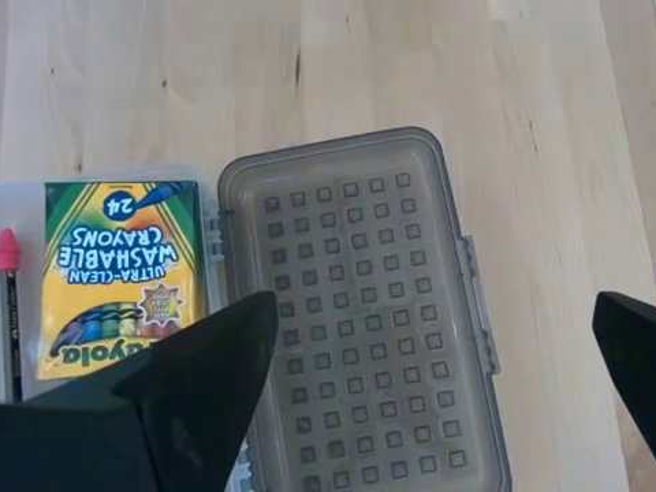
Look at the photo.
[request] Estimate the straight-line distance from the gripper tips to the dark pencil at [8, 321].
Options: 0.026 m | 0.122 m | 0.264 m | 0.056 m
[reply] 0.264 m
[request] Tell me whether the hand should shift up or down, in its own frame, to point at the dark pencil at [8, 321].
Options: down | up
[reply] down
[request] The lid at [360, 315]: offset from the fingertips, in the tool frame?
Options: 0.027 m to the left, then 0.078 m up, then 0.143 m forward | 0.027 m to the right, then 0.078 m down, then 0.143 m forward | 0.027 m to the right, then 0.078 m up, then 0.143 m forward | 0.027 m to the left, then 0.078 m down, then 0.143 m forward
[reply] 0.027 m to the left, then 0.078 m down, then 0.143 m forward
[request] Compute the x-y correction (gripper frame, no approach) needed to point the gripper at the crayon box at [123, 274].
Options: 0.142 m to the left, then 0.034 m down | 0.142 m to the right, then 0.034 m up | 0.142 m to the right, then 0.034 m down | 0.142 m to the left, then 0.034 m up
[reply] 0.142 m to the left, then 0.034 m down
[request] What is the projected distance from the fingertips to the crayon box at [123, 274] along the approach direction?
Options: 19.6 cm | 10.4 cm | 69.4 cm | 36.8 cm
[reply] 10.4 cm
